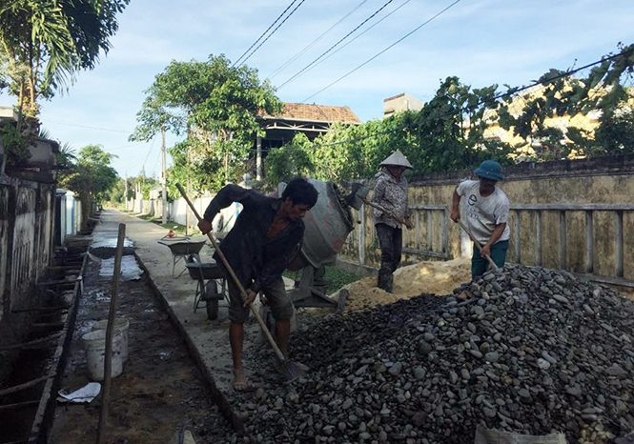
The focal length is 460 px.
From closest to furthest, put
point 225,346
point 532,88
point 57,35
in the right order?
point 225,346 < point 532,88 < point 57,35

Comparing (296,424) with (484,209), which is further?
(484,209)

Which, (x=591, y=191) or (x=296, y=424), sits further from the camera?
(x=591, y=191)

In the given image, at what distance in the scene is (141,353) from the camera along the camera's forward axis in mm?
5086

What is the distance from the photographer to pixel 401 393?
279cm

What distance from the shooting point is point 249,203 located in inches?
140

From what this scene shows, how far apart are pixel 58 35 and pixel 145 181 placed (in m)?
53.3

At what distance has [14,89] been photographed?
39.7 feet

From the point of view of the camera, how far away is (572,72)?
19.7ft

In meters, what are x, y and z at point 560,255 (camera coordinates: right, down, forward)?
(3.04, 0.42, 5.70)

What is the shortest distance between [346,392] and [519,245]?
4.28 meters

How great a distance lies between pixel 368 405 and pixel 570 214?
409cm

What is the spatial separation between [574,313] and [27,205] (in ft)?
22.7

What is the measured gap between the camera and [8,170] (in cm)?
845

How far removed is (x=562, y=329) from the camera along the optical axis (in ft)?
10.8

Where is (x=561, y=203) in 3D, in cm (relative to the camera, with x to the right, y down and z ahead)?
(302, -23, 564)

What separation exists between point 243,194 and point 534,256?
431 cm

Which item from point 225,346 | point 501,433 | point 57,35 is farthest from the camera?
point 57,35

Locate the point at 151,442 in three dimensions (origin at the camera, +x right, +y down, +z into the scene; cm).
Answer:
(-116, 155, 320)

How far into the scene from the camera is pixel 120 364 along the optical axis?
14.1 feet

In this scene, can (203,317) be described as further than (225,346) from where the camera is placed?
Yes

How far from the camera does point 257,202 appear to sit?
11.6 feet

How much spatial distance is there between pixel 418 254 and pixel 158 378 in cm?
514
